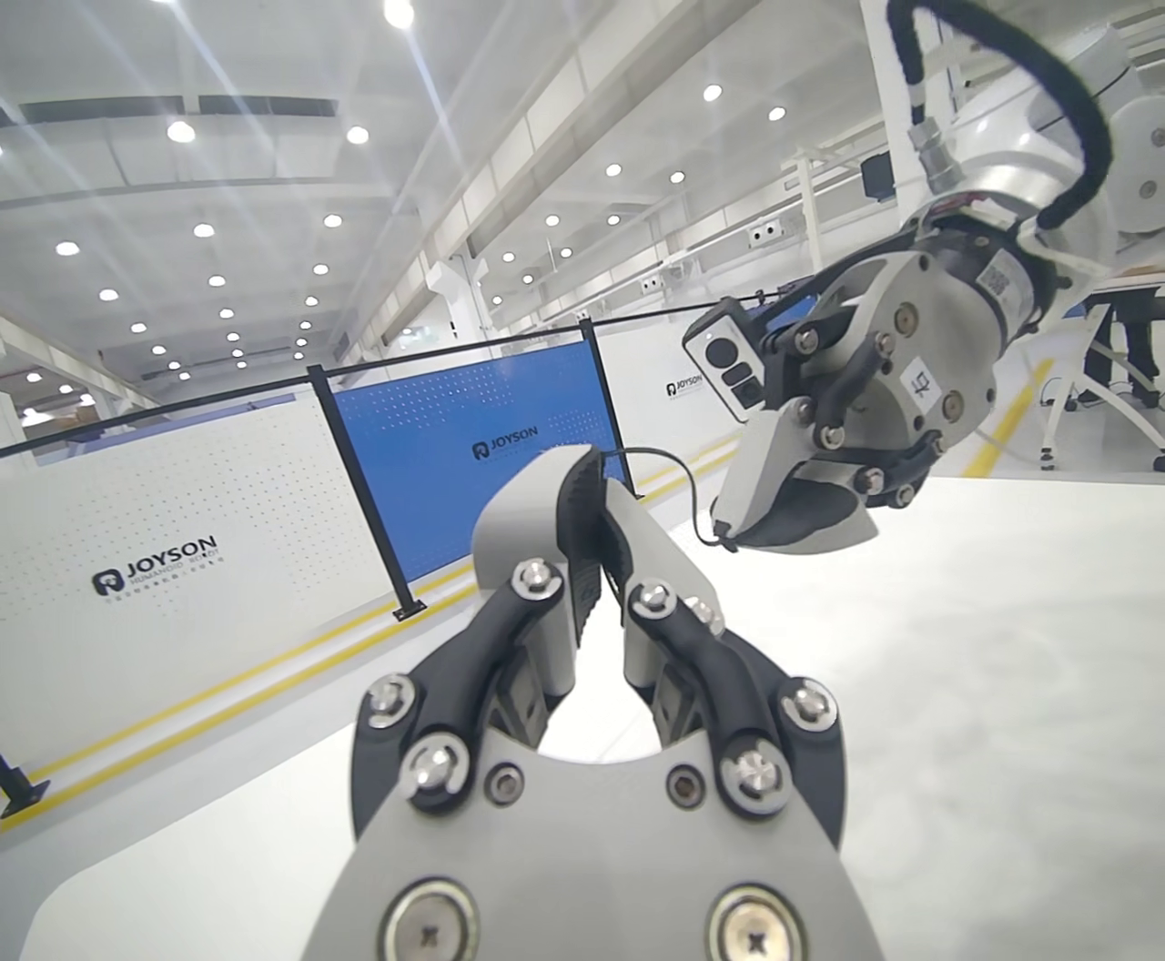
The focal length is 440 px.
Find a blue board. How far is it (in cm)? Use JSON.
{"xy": [439, 441], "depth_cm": 209.4}
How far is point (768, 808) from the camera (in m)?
0.052
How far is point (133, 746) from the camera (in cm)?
139.0
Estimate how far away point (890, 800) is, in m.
0.225
